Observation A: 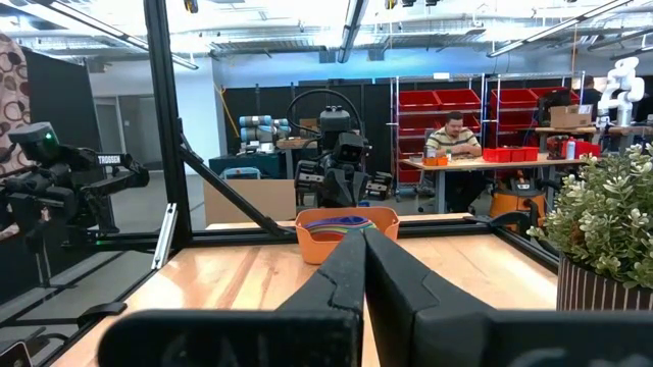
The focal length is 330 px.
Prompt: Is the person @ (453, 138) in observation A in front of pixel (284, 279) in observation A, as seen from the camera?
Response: No

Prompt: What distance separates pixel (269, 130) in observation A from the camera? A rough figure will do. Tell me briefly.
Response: Somewhere near 2.6 m.

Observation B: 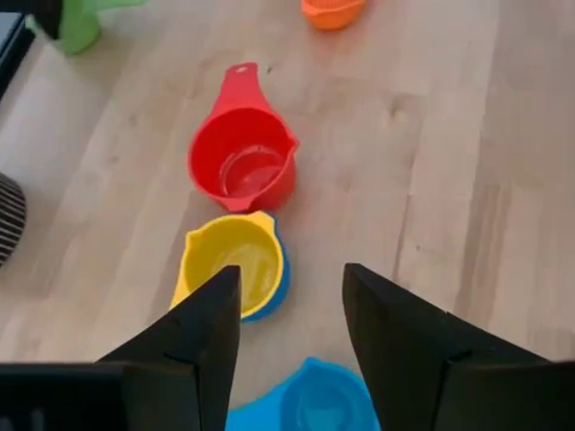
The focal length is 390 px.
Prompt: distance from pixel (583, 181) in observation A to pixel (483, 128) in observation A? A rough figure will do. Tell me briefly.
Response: ~3.6 m

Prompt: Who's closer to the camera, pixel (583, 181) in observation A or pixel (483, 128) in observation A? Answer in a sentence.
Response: The nearer one is pixel (583, 181) in observation A.

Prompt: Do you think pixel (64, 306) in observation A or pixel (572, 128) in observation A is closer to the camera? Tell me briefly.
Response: Looks like pixel (64, 306) in observation A.

